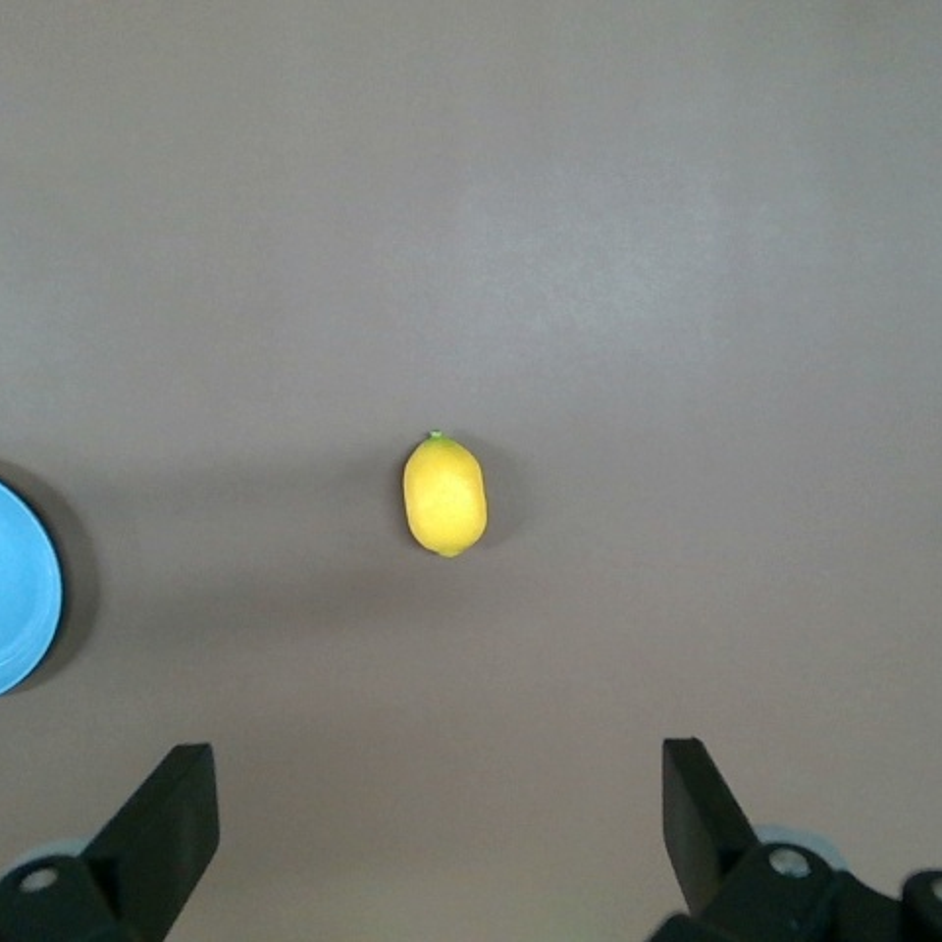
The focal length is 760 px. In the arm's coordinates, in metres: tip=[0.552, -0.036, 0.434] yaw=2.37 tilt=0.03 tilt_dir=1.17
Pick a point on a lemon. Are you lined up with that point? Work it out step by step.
Lemon: pixel (444, 495)
Spot straight below the gripper: (465, 485)
Error right in the image ~ -0.014 m
Error up in the image ~ -0.007 m
Image right, in the arm's axes = (cos(yaw), sin(yaw)) = (cos(2.37), sin(2.37)) = (-0.717, 0.697)
Image up, in the arm's axes = (-sin(yaw), cos(yaw)) = (-0.697, -0.717)
Move = error right * image right + error up * image up = -0.014 * (-0.717, 0.697) + (-0.007) * (-0.697, -0.717) = (0.015, -0.005) m
Goal = tip + move = (0.552, -0.036) + (0.015, -0.005) = (0.567, -0.041) m
Distance to move = sqrt(0.015**2 + (-0.005)**2) = 0.016 m
Lined up (within 0.02 m)? 0.016 < 0.02, so yes
